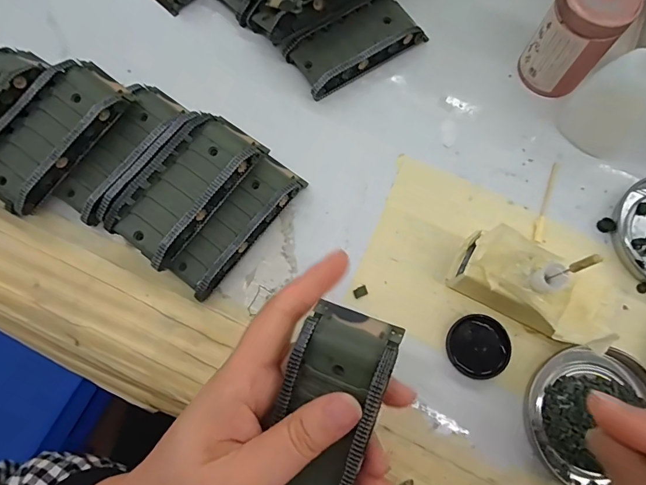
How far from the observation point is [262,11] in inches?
11.85

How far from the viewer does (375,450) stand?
0.19m

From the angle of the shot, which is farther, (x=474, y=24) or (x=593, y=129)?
(x=474, y=24)

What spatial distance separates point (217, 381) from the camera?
0.18 m

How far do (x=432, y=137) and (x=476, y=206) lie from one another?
5.8 cm

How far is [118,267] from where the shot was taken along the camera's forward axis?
0.26m

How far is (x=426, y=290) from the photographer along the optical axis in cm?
25.6

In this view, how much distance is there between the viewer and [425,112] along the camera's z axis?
29.4cm

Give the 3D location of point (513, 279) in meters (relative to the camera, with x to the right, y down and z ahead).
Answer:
(0.102, 0.020, 0.223)

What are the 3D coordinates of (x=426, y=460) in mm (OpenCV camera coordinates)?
(57, 120, 226)

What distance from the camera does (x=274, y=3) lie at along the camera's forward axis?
0.940 feet

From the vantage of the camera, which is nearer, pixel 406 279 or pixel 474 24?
pixel 406 279

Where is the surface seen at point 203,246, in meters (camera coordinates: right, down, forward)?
(-0.071, 0.003, 0.255)

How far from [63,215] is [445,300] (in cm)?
24.5

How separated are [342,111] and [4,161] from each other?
21.4cm

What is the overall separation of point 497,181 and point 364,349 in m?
0.16

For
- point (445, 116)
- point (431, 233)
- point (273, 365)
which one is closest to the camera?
point (273, 365)

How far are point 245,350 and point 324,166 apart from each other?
14.0 centimetres

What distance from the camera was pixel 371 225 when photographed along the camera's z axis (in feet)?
0.88

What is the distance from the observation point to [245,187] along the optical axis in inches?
10.35

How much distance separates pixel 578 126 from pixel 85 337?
1.085 ft

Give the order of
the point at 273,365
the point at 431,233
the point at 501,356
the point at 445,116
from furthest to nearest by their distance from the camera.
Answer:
the point at 445,116, the point at 431,233, the point at 501,356, the point at 273,365
